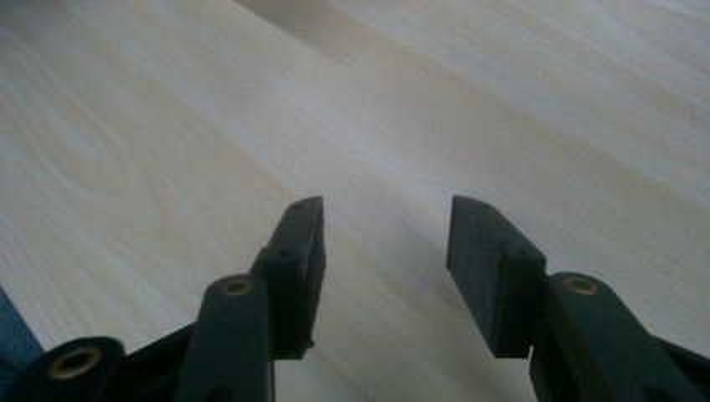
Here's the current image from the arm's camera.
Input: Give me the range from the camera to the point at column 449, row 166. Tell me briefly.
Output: I'd say 13.5 cm.
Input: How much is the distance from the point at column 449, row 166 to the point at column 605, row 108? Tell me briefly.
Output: I'd say 6.4 cm.
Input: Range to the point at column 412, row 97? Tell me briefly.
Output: Looks like 14.6 cm.
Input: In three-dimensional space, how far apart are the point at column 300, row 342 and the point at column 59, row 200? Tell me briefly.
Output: Just about 15.5 cm.
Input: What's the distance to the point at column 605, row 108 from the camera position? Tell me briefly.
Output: Maybe 13.7 cm.
